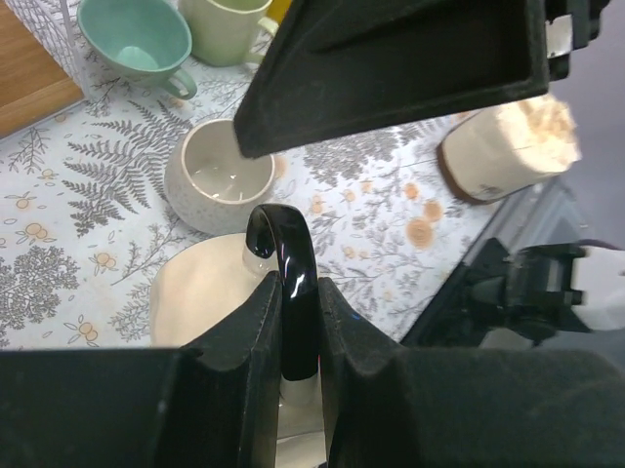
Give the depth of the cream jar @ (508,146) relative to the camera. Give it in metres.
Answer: 0.422 m.
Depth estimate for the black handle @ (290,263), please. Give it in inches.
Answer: 5.1 in.
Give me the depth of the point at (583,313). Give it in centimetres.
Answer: 32.9 cm.
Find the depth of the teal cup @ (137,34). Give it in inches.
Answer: 15.0 in.
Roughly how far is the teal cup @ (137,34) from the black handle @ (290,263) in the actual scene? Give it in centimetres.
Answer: 36.7 cm.
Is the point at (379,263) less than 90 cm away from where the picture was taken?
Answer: Yes.
